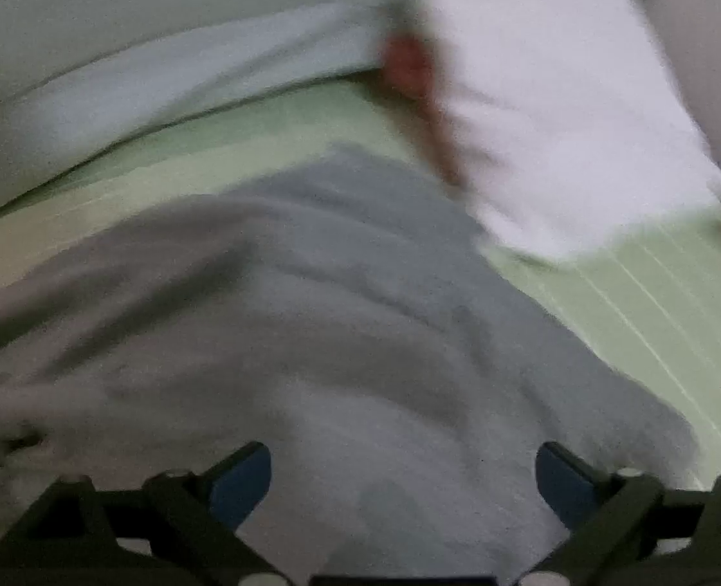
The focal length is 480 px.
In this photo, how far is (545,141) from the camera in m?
0.266

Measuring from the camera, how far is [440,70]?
30.5cm

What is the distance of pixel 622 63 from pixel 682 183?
118 mm

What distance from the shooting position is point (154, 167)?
14.20 inches

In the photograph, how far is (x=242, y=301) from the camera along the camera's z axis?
234mm

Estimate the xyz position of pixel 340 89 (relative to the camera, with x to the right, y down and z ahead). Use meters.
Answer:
(-0.024, -0.212, 0.464)

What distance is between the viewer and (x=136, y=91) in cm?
34.7

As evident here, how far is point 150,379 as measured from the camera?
0.206 meters

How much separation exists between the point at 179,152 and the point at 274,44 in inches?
5.05

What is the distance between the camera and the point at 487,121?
28.2cm

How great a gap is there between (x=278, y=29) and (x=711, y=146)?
0.420 meters

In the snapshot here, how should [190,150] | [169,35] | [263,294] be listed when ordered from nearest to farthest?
[263,294] → [169,35] → [190,150]

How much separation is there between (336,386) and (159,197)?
0.726 ft

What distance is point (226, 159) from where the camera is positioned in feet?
1.196

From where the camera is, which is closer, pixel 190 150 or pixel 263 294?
pixel 263 294

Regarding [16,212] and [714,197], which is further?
[16,212]

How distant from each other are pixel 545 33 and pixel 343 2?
0.187 meters

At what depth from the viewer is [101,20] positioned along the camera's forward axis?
276mm

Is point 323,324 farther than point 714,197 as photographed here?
No

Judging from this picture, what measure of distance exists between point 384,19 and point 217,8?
16.8 cm

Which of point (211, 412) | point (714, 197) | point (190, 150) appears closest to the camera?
point (211, 412)

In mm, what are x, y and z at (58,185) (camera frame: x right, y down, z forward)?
(-266, -97, 349)

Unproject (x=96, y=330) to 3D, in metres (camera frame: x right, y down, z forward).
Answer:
(-0.140, 0.018, 0.223)
